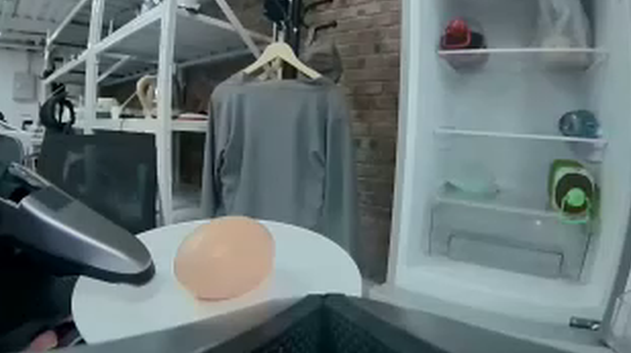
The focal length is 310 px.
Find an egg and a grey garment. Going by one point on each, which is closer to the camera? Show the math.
Egg: at (227, 258), depth ≈ 15.1 cm
Grey garment: at (276, 160), depth ≈ 92.8 cm
Comparison: 15.1 < 92.8
Closer: egg
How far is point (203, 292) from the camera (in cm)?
14.3
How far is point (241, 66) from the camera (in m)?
1.824
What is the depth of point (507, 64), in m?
0.897
